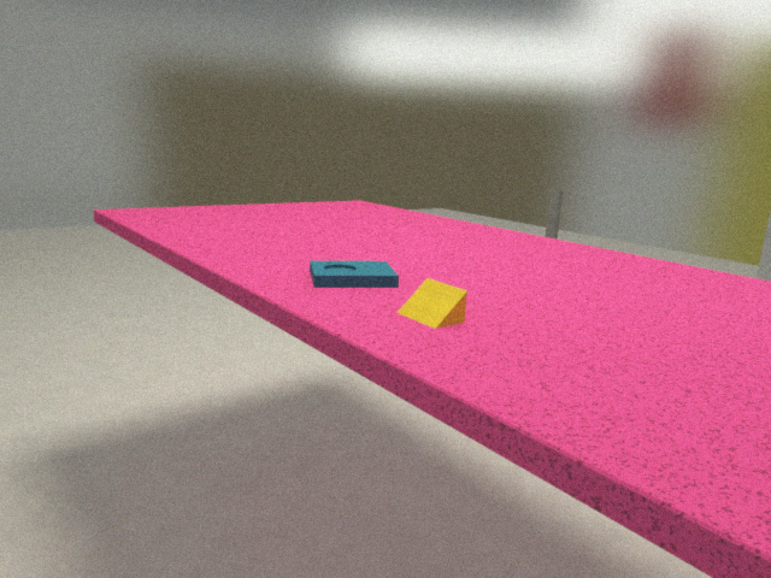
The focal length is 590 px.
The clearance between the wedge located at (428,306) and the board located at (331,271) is 10 cm.
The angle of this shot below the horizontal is 15°.
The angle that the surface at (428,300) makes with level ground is 39°.
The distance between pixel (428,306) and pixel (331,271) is 19 cm.
